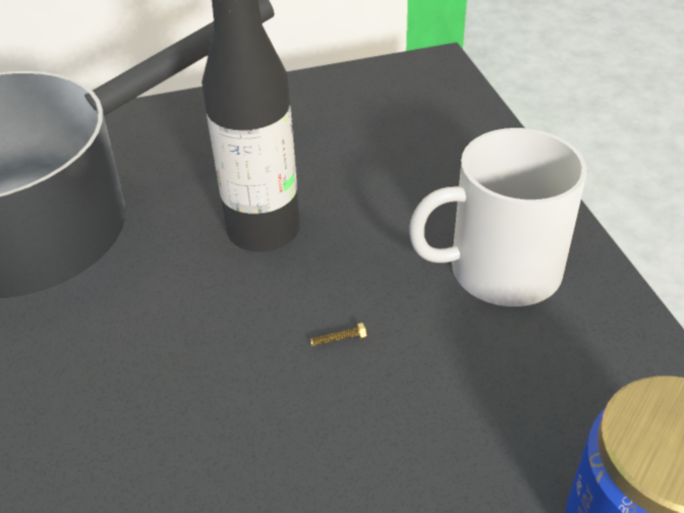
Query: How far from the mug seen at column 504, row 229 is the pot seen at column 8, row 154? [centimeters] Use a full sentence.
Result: A straight line from the pot seen at column 8, row 154 to the mug seen at column 504, row 229 would be 44 centimeters long.
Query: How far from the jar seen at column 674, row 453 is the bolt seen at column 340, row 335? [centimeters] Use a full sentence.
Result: A straight line from the bolt seen at column 340, row 335 to the jar seen at column 674, row 453 would be 24 centimeters long.
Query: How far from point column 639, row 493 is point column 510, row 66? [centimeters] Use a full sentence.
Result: A straight line from point column 510, row 66 to point column 639, row 493 would be 239 centimeters long.
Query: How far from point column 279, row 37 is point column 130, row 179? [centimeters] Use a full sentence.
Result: A straight line from point column 130, row 179 to point column 279, row 37 would be 39 centimeters long.
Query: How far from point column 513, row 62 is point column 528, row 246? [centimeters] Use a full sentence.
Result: A straight line from point column 528, row 246 to point column 513, row 62 would be 222 centimeters long.
